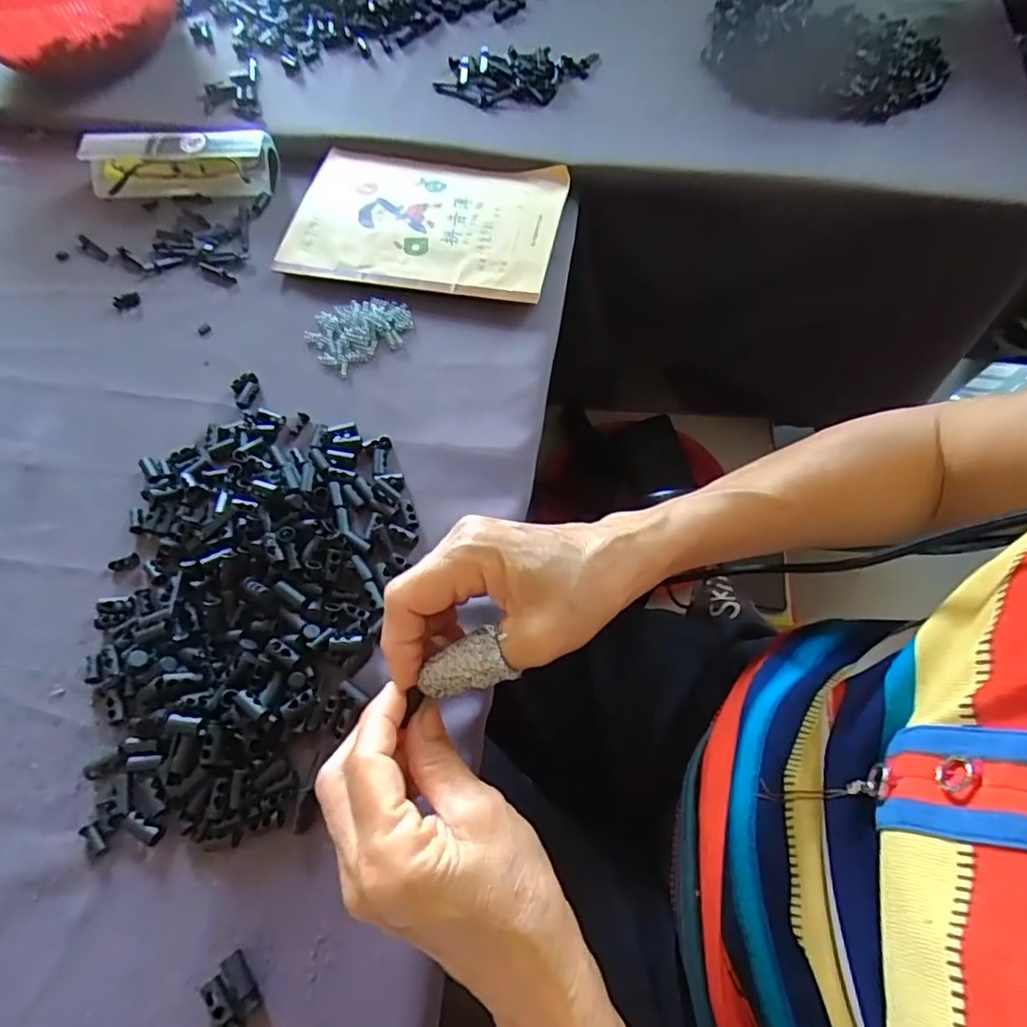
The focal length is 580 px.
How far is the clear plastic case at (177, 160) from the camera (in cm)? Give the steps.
Edges: (77, 159), (278, 156)
Physical span ~ 16.9 cm
Span in pixels = sqrt((278 - 77)**2 + (159 - 156)**2) = 201 px
Depth = focal length * physical span / span in pixels = 580 * 16.9 / 201 = 48.8 cm
